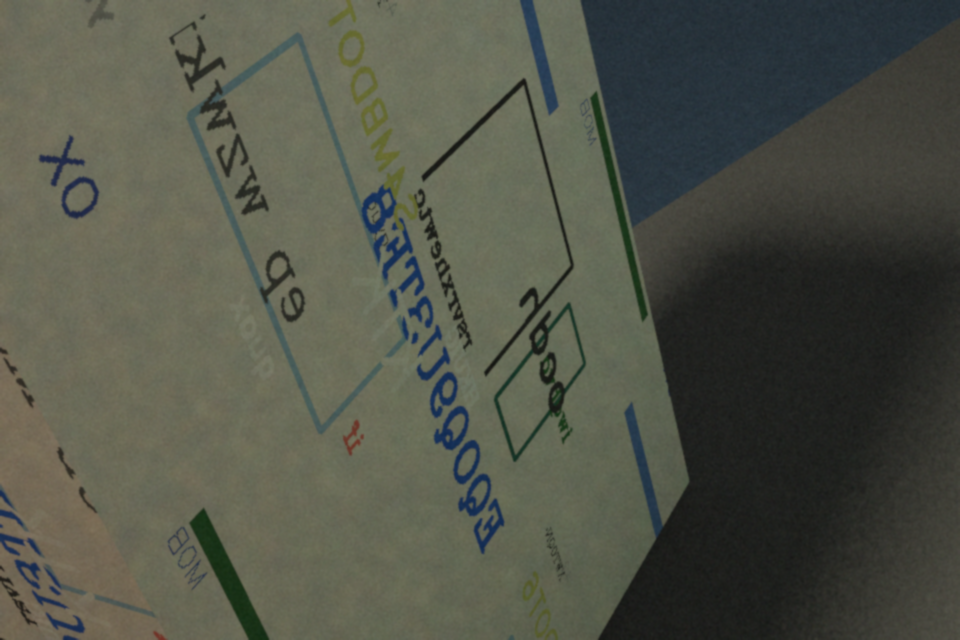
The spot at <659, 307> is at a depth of 44.2 centimeters.
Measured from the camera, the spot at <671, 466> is 35.1 centimeters away.
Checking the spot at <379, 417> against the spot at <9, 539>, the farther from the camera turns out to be the spot at <379, 417>.
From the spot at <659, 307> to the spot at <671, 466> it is 10.1 centimeters.
